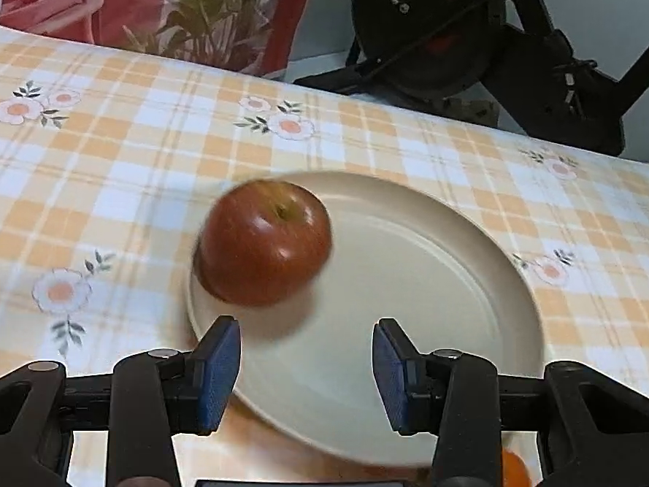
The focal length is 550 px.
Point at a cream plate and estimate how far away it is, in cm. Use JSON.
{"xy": [425, 277], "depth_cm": 32.3}
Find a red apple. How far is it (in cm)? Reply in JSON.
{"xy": [265, 243], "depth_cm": 24.8}
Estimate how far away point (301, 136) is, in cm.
42.4
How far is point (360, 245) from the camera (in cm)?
33.0
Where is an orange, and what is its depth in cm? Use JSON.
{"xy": [516, 472], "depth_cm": 20.3}
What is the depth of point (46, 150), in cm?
34.0
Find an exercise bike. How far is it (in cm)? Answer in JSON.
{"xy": [498, 14], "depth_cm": 122.3}
